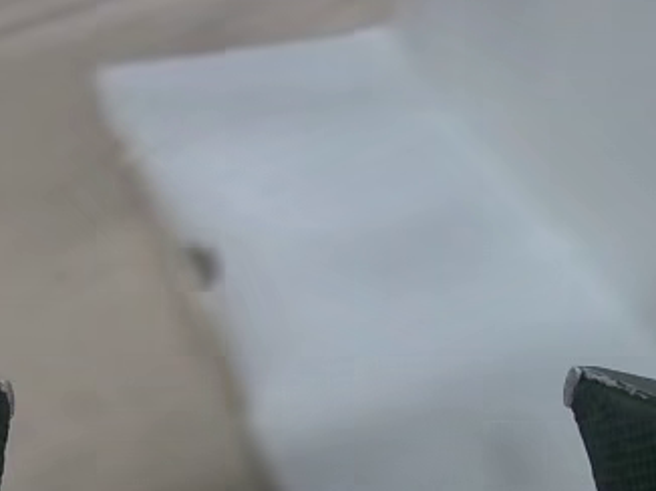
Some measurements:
From the lens, point 71,91 is about 8.4 in away.
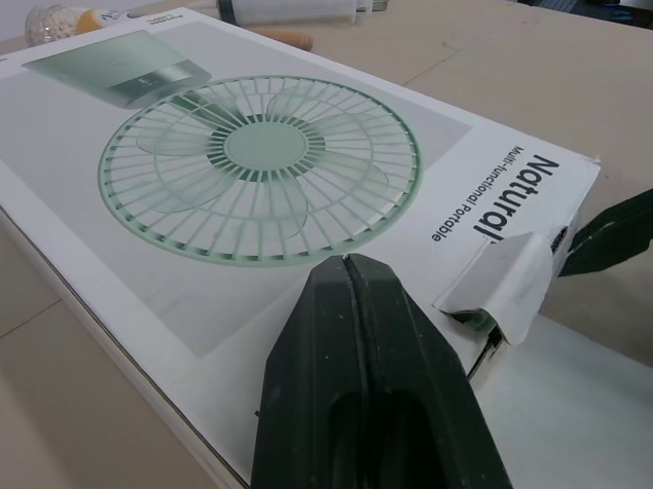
From the lens, point 95,289 is about 4.3 in away.
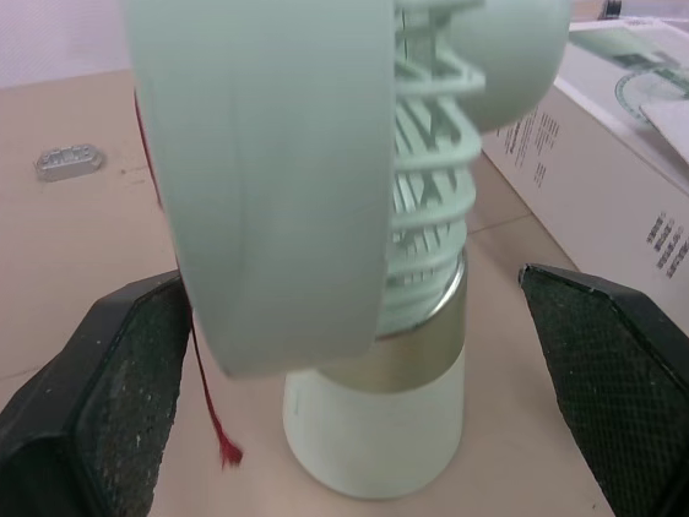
From the lens, point 115,384 is about 2.5 in away.
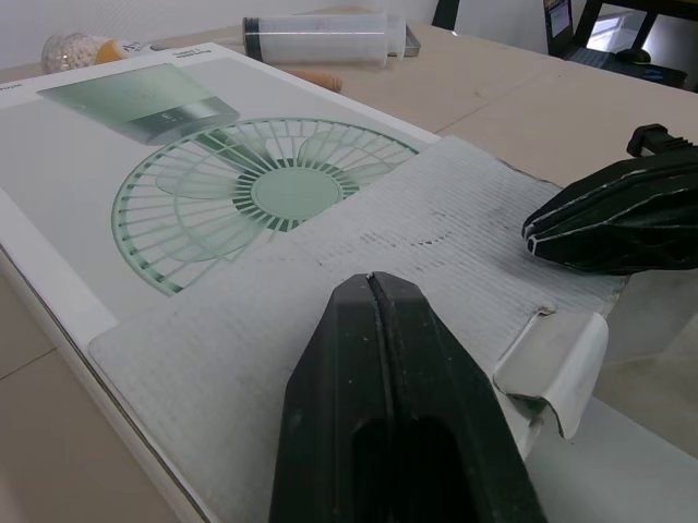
From the lens, point 165,161 is about 6.2 in away.
